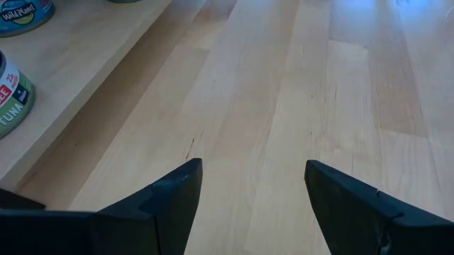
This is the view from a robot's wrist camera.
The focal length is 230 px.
hmm, the tuna tin at pixel <24, 13>... left of my hand or right? Reply in plain English.
Answer:
Looks like left.
In the wrist cam, what up/down offset separates the end effector's pointing axis from the tuna tin at pixel <24, 13>? Reply in plain English.
Answer:
Roughly 8.8 centimeters up.
How much reach is still needed along the approach axis to get level with the tuna tin at pixel <24, 13>? Reply in plain English.
Answer:
Approximately 15.7 centimeters.
